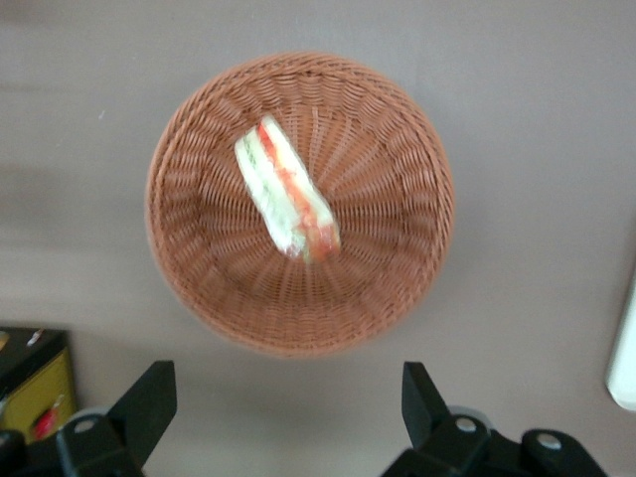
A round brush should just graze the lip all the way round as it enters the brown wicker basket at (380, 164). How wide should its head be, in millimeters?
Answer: 276 millimetres
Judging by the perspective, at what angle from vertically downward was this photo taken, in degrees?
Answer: 15°
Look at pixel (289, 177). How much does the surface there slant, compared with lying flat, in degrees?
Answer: 50°
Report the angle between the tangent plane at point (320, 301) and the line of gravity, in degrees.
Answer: 86°
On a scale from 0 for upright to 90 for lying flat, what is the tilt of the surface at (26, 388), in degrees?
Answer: 1°
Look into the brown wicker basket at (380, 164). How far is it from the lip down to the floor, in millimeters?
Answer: 46 millimetres
